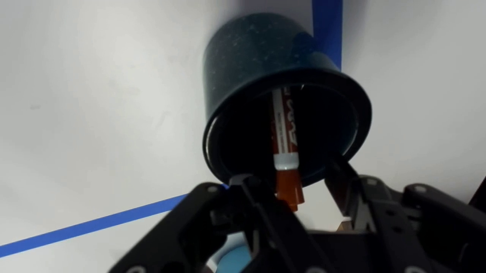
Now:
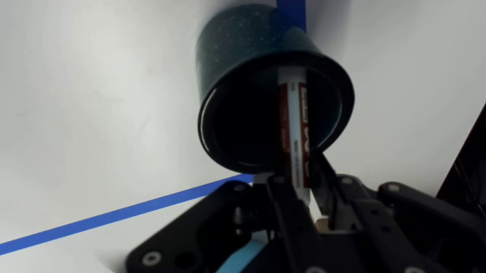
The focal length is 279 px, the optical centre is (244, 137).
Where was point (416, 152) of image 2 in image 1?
[455, 154]
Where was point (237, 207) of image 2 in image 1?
on the gripper
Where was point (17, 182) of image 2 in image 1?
[27, 178]
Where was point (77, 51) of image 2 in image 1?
[90, 34]
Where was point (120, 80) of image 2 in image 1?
[136, 68]
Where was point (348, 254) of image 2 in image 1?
on the gripper
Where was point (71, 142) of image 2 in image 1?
[83, 136]
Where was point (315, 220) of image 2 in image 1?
[338, 225]
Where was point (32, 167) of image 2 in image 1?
[42, 162]
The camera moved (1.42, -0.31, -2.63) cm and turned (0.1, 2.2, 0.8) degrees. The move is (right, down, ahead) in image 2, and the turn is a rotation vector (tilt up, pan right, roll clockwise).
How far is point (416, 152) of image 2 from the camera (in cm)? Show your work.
Same point in image 1: (455, 154)
Lens distortion: small
Without the rotation = (455, 154) rotated by (-0.1, -2.2, -0.8) degrees = (439, 151)
Parallax in x = 439 - 416 = 23 px
Pixels from centre = 439 - 244 = 195 px
Depth = (focal length × move right - pixels from centre × move ahead) / parallax = (279 × 1.42 - 195 × (-2.63)) / 23 = (396.18 - (-512.85)) / 23 = 909.03 / 23 = 39.5 cm
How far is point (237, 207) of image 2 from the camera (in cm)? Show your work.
Same point in image 1: it moves with the camera, so can't triangulate
Depth ≈ 11.2 cm
